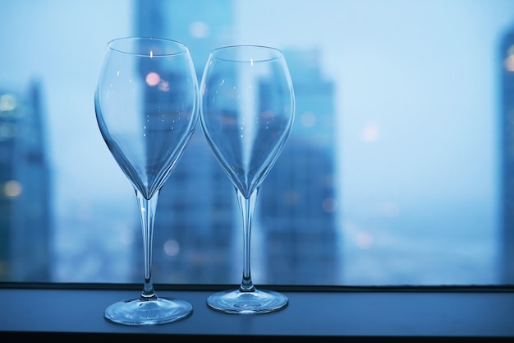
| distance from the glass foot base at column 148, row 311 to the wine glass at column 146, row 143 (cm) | 13.3 |
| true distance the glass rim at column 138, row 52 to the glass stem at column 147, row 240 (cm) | 15.3 |
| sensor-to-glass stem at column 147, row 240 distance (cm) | 56.7 |
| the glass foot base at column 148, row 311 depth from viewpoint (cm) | 55.0 |
